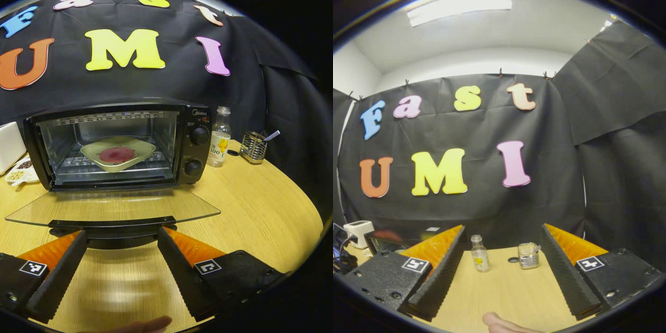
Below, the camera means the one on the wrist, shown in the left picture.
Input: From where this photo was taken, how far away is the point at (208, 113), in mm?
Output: 238 millimetres
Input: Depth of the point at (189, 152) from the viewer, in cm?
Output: 26.7 centimetres
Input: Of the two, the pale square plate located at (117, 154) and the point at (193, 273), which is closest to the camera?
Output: The point at (193, 273)
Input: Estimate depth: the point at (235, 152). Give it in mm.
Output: 516 millimetres
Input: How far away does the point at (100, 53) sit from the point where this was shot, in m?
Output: 0.399 metres
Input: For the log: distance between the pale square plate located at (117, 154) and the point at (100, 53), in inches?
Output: 19.8 inches
